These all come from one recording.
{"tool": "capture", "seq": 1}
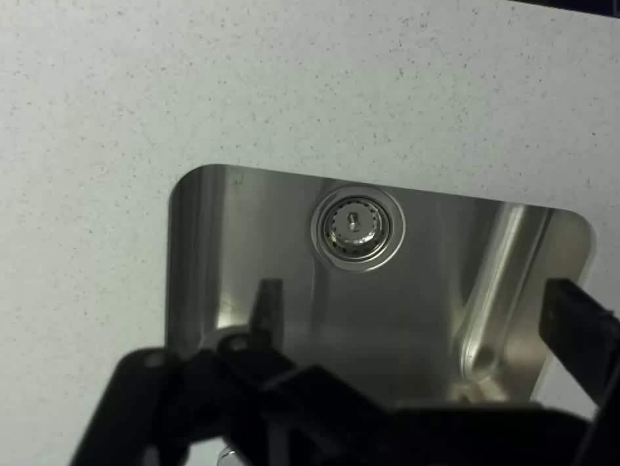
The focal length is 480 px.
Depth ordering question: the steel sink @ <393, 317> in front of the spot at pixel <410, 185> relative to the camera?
no
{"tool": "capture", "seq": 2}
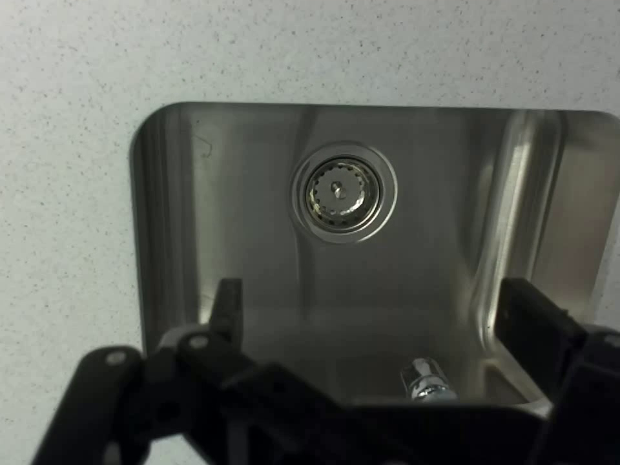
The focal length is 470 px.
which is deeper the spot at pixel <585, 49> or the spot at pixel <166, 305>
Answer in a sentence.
The farther one is the spot at pixel <166, 305>.
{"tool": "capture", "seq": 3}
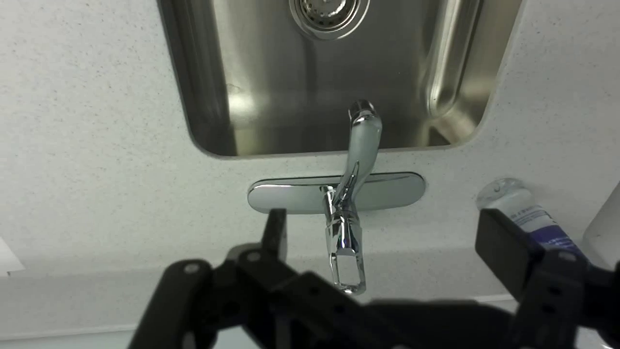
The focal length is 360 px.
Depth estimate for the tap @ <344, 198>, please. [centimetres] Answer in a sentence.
It's about 43.3 centimeters away.
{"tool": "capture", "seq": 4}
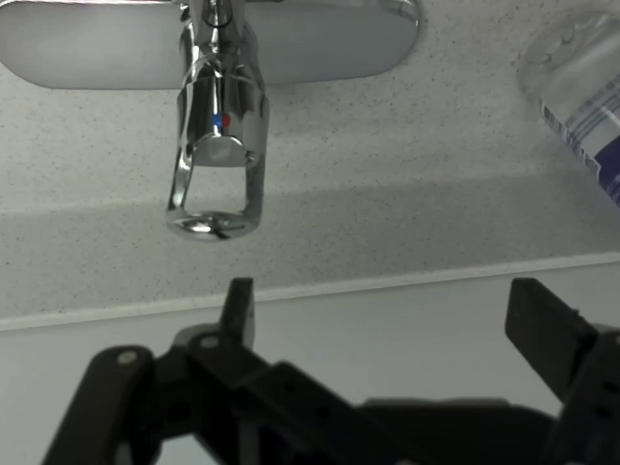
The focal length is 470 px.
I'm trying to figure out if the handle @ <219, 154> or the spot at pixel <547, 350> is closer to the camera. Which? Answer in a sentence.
The nearer one is the spot at pixel <547, 350>.
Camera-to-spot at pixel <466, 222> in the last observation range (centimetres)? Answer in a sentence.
I'd estimate 39.8 centimeters.
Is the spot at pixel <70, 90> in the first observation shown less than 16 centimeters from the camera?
no
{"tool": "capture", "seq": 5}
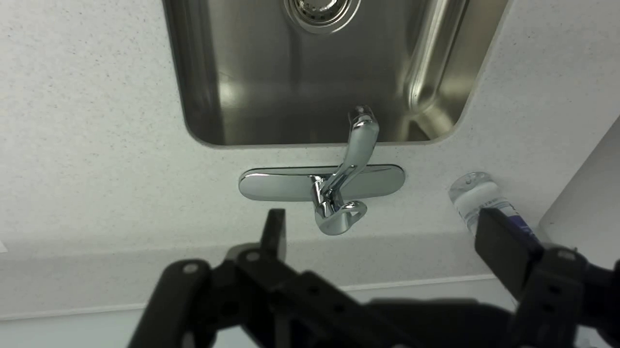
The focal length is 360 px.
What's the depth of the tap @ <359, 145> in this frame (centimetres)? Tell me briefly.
Maybe 32.3 centimeters.
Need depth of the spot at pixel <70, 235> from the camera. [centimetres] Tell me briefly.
55.3 centimeters from the camera.
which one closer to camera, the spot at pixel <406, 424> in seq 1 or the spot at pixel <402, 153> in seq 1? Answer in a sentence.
Pretty sure it's the spot at pixel <406, 424> in seq 1.
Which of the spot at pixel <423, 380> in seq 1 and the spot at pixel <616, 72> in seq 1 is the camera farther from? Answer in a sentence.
The spot at pixel <423, 380> in seq 1 is more distant.
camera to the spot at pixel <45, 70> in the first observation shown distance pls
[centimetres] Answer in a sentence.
The spot at pixel <45, 70> in the first observation shown sits about 36.5 centimeters away.
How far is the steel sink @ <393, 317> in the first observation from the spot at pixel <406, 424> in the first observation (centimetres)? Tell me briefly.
Looks like 57.1 centimeters.
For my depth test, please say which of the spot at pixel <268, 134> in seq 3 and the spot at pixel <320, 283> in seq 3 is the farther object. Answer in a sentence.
It would be the spot at pixel <268, 134> in seq 3.
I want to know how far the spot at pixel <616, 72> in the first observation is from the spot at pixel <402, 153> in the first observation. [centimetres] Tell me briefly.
approx 17.5 centimeters
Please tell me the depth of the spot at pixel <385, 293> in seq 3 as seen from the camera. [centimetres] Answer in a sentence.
It's roughly 54.3 centimeters from the lens.
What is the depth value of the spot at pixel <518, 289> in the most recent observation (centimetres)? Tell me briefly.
Roughly 12.9 centimeters.
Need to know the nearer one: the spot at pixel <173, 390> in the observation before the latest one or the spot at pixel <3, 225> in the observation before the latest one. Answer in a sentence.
The spot at pixel <173, 390> in the observation before the latest one is nearer the lens.
